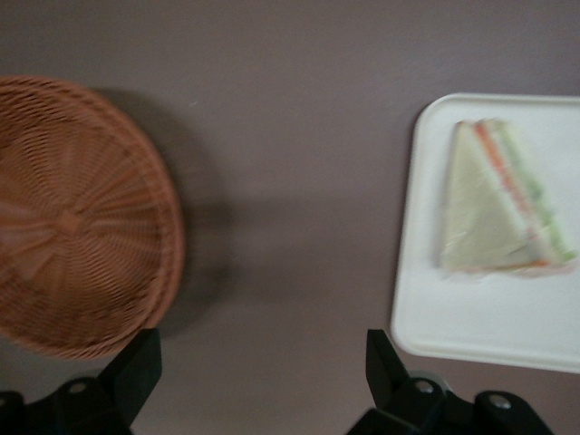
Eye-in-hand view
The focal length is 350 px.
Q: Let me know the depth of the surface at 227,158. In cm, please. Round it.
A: Its depth is about 37 centimeters.
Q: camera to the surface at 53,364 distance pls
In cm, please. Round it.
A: 45 centimeters or so.
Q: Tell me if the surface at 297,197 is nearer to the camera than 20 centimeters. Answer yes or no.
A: No.
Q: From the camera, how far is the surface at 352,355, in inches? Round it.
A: The surface at 352,355 sits about 16 inches away.
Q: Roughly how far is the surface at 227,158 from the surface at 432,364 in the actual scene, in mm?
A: ~318 millimeters
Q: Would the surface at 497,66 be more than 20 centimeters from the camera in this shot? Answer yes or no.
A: Yes.
